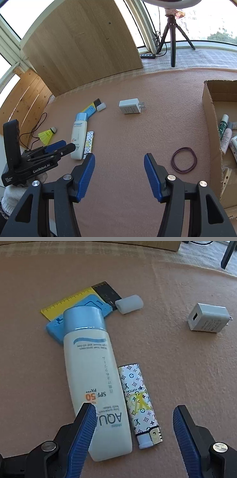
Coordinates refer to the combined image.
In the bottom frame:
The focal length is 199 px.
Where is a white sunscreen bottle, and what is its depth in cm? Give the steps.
Position in the image: (94, 380)
Edges: (69, 387), (119, 376)
Apparent size = √((119 - 69)² + (387 - 376)²) = 51 px
Physical size ≈ 4.5 cm
Depth = focal length · physical size / apparent size = 199 · 4.5 / 51 = 17.6 cm
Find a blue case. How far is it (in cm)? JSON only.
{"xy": [98, 301], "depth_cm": 23.6}
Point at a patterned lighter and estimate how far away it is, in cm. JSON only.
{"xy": [140, 403], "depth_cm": 17.9}
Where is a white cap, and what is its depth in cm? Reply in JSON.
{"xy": [130, 303], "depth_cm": 24.0}
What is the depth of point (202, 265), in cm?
36.7
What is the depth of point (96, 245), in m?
0.32
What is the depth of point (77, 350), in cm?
16.8
